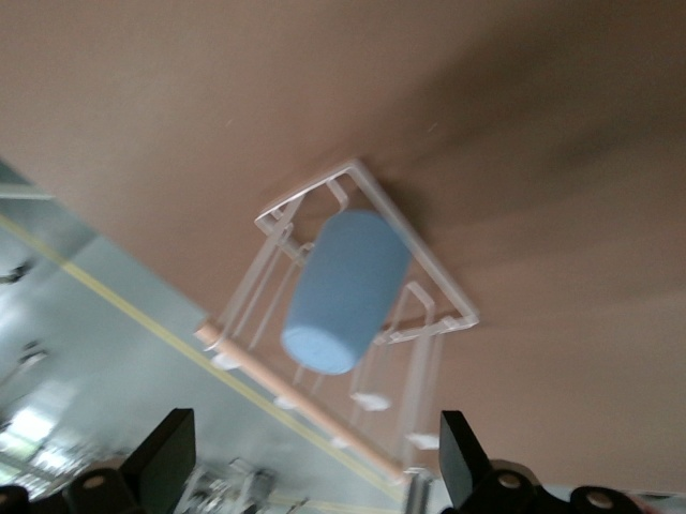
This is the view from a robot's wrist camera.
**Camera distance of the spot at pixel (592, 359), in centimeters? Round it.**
45 centimeters.

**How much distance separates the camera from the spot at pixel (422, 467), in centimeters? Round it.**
86 centimeters.

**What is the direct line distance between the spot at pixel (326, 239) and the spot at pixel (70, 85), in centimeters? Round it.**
27 centimeters.

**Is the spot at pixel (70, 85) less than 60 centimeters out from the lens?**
Yes.

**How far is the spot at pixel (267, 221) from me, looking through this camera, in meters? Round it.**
0.42 meters.

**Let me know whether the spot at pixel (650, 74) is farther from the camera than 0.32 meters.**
No.

